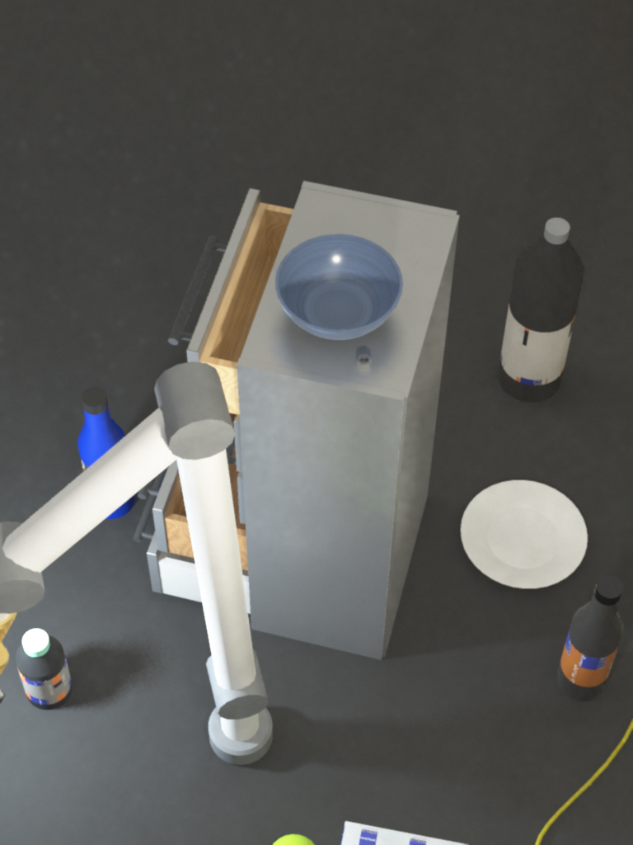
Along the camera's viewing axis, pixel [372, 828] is 6.2 feet out.
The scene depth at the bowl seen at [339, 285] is 5.5 feet.
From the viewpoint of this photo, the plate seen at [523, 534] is 7.0 feet away.
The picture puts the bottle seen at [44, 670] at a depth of 6.3 feet.
